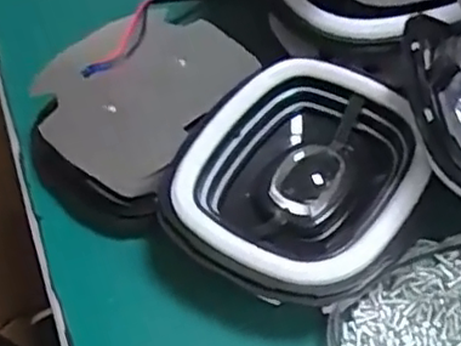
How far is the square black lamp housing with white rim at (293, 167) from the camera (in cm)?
37.5
